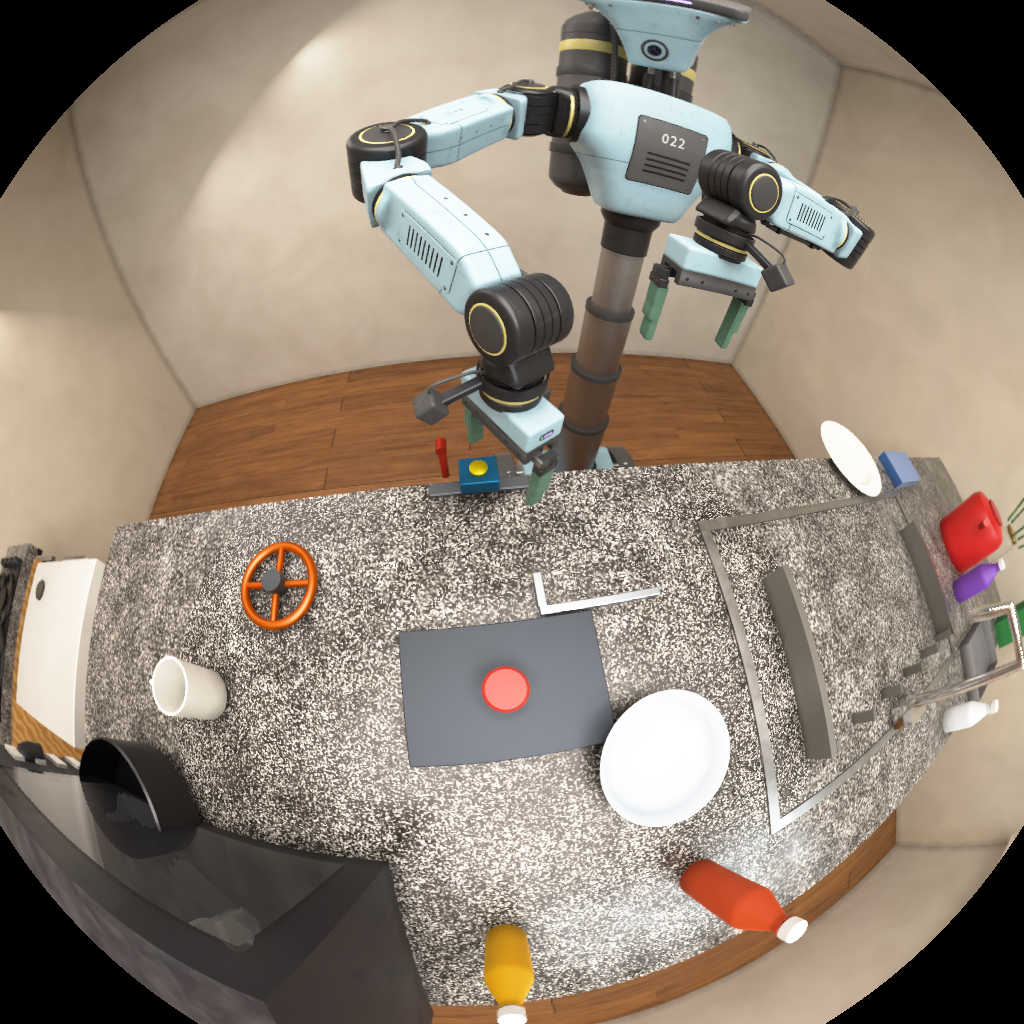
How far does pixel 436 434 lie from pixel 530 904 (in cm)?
186.3

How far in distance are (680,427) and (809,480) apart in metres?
1.435

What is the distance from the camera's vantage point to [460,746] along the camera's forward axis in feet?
1.215

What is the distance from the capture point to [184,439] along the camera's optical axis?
1.809 metres

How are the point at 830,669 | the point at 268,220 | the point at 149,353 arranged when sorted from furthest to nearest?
the point at 149,353
the point at 268,220
the point at 830,669

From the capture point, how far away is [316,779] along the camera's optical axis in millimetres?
335

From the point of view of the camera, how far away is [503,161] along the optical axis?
1.154 m

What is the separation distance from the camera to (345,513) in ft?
1.784

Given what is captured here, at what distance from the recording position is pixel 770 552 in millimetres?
538

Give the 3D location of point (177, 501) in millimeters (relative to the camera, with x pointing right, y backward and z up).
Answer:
(-2056, -1551, 65)

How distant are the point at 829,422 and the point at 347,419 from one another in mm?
2201

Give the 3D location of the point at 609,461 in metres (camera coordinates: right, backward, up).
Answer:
(0.365, -1.314, 0.189)

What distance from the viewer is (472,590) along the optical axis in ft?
1.611

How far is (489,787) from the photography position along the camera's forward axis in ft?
1.164

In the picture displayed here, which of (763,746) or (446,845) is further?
(763,746)

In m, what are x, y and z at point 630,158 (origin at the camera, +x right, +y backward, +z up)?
(0.199, -0.375, 0.593)

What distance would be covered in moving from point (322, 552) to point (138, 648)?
1.500 ft

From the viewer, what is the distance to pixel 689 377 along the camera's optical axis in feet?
7.387

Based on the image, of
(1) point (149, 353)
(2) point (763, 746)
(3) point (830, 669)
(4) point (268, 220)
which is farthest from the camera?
(1) point (149, 353)

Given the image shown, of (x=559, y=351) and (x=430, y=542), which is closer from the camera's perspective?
(x=430, y=542)

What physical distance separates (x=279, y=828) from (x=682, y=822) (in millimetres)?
549

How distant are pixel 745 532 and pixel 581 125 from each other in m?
0.768

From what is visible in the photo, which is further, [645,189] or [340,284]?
[340,284]
